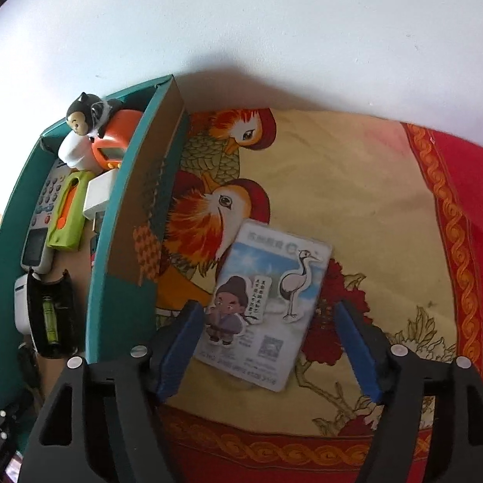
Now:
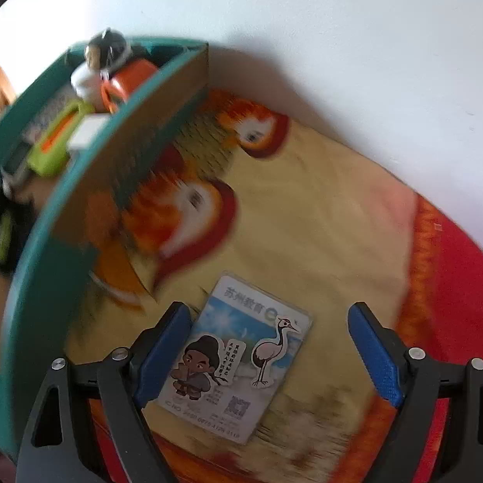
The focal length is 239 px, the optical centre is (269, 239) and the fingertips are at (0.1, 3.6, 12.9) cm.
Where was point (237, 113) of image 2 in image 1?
[224, 123]
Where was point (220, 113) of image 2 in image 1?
[210, 129]
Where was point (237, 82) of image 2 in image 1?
[212, 99]
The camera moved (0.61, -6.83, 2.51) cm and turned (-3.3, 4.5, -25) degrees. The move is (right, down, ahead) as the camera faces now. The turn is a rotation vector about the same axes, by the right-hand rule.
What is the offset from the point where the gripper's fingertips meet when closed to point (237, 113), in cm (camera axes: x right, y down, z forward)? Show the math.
Match in image 1: (224, 123)
Lens distortion: too large to triangulate
Estimated depth ≈ 16.0 cm
Right of the camera ≈ -2.4 cm
Down from the camera ≈ -9.4 cm
Offset = (right, down, depth) - fingertips = (-2.4, -9.4, 16.0) - (0.1, 3.6, 12.9) = (-2.5, -13.0, 3.1) cm
If I closed now, would that point be between the fingertips? no
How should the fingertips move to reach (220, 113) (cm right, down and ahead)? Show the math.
Match in image 1: (210, 129)
Lens distortion: too large to triangulate
Estimated depth ≈ 16.0 cm
Right of the camera ≈ -3.7 cm
Down from the camera ≈ -9.5 cm
Offset = (right, down, depth) - fingertips = (-3.7, -9.5, 16.0) - (0.1, 3.6, 12.9) = (-3.8, -13.1, 3.1) cm
If I closed now, would that point be between the fingertips? no
